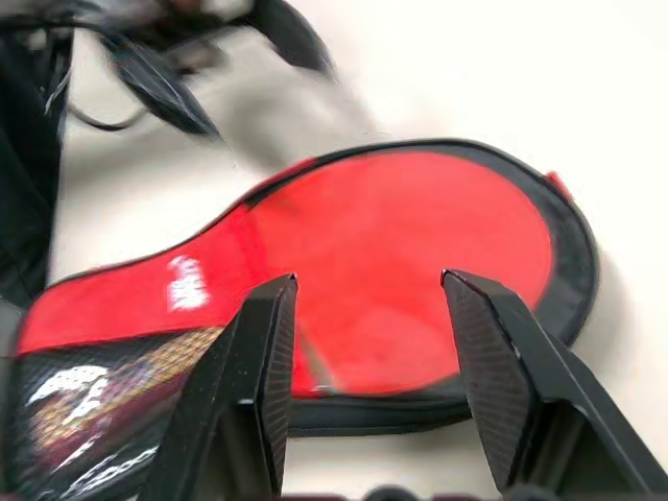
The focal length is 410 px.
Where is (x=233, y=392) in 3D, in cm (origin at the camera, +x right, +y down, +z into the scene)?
(-1.4, 2.1, 6.2)

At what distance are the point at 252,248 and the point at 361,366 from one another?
8.4 centimetres

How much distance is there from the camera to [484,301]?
0.078m

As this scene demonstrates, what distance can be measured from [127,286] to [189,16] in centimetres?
14.7

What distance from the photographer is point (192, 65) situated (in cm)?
24.0

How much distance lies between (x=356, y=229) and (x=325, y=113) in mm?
104

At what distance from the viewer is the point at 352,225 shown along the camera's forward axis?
205 millimetres

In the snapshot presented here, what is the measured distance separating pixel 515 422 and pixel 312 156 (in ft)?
0.664

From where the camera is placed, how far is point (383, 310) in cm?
17.5

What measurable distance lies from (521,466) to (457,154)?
0.182 m

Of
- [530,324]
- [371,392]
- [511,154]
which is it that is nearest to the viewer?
[530,324]

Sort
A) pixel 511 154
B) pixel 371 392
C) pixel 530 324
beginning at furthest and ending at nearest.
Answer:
pixel 511 154 > pixel 371 392 > pixel 530 324

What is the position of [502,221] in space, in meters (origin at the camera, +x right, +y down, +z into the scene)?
(0.079, -0.013, 0.186)

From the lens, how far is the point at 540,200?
0.191 meters

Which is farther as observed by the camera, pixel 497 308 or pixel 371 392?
pixel 371 392

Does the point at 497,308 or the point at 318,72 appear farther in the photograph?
the point at 318,72

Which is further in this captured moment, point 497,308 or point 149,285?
point 149,285

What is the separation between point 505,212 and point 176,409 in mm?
171

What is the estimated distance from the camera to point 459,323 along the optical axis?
0.305 ft

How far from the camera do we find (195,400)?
0.062 metres

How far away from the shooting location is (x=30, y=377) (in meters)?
0.179

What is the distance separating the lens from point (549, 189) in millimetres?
195

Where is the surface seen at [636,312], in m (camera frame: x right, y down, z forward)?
(0.120, 0.024, 0.159)
